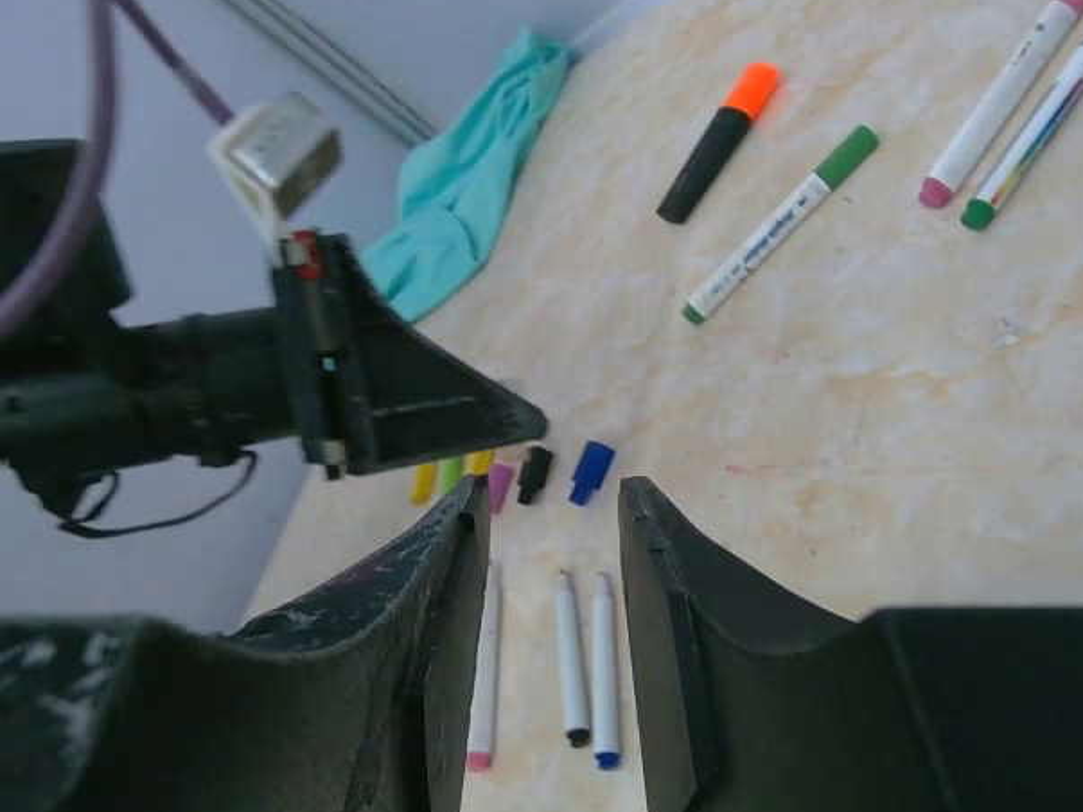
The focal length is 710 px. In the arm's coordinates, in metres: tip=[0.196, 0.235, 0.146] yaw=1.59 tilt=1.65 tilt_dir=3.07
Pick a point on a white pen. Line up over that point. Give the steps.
White pen: at (577, 723)
Going straight down, the gripper lands at: (876, 702)
Error right in the picture ~ -0.121 m
Error up in the picture ~ 0.029 m, ignoring height (the point only appears below the landing spot because of the viewpoint)
Picture right, in the arm's axes = (cos(yaw), sin(yaw)) = (cos(1.59), sin(1.59)) = (-0.019, 1.000)
Picture up, in the arm's axes = (-sin(yaw), cos(yaw)) = (-1.000, -0.019)
Move = error right * picture right + error up * picture up = -0.121 * (-0.019, 1.000) + 0.029 * (-1.000, -0.019) = (-0.027, -0.122) m
Goal = tip + move = (0.196, 0.235) + (-0.027, -0.122) = (0.169, 0.113) m
Length of the move = sqrt((-0.027)**2 + (-0.122)**2) = 0.125 m
Lined up before the move (within 0.02 m)? 0.125 >= 0.02, so no
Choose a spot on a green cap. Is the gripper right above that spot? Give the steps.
Green cap: at (859, 142)
Going straight down, the gripper lands at: (876, 702)
Error right in the picture ~ 0.086 m, ignoring height (the point only appears left of the landing spot because of the viewpoint)
Error up in the picture ~ 0.233 m
Picture right, in the arm's axes = (cos(yaw), sin(yaw)) = (cos(1.59), sin(1.59)) = (-0.019, 1.000)
Picture up, in the arm's axes = (-sin(yaw), cos(yaw)) = (-1.000, -0.019)
Move = error right * picture right + error up * picture up = 0.086 * (-0.019, 1.000) + 0.233 * (-1.000, -0.019) = (-0.235, 0.082) m
Goal = tip + move = (0.196, 0.235) + (-0.235, 0.082) = (-0.039, 0.317) m
Length of the move = sqrt((-0.235)**2 + 0.082**2) = 0.249 m
Lined up (within 0.02 m)? 0.249 >= 0.02, so no
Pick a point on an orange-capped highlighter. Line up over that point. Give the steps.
Orange-capped highlighter: at (744, 103)
Going straight down, the gripper lands at: (876, 702)
Error right in the picture ~ 0.051 m, ignoring height (the point only appears left of the landing spot because of the viewpoint)
Error up in the picture ~ 0.333 m
Picture right, in the arm's axes = (cos(yaw), sin(yaw)) = (cos(1.59), sin(1.59)) = (-0.019, 1.000)
Picture up, in the arm's axes = (-sin(yaw), cos(yaw)) = (-1.000, -0.019)
Move = error right * picture right + error up * picture up = 0.051 * (-0.019, 1.000) + 0.333 * (-1.000, -0.019) = (-0.334, 0.045) m
Goal = tip + move = (0.196, 0.235) + (-0.334, 0.045) = (-0.138, 0.280) m
Length of the move = sqrt((-0.334)**2 + 0.045**2) = 0.337 m
Lined up before the move (within 0.02 m)? 0.337 >= 0.02, so no
